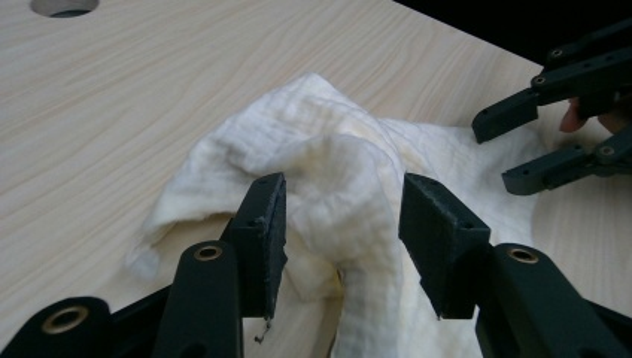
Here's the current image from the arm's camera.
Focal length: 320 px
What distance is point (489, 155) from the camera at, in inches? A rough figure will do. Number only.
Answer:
9
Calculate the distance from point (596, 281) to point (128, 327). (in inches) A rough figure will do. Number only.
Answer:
9
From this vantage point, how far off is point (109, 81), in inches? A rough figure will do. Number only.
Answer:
9
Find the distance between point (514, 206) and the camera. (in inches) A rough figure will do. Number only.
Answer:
8
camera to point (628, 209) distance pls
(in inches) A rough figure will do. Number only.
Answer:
9
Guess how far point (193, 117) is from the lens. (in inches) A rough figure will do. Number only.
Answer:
8
